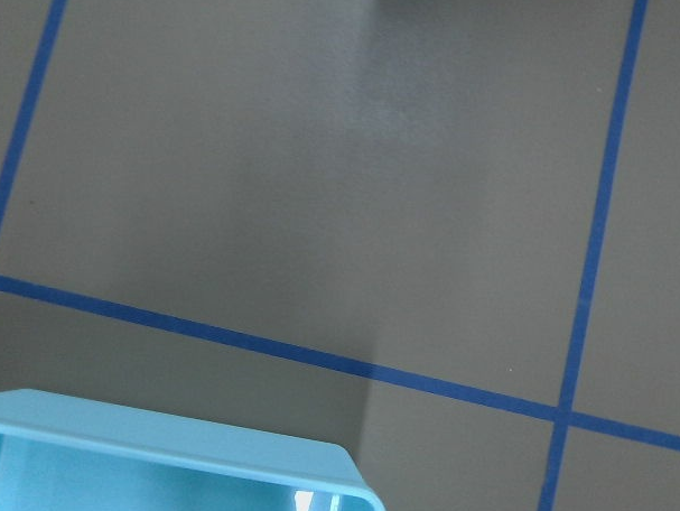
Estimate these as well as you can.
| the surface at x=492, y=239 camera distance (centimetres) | 36.0 |
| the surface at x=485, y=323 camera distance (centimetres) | 35.7 |
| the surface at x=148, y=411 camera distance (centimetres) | 33.4 |
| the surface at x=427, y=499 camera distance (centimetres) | 34.8 |
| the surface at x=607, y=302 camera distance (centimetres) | 36.2 |
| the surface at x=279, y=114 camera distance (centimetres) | 35.8 |
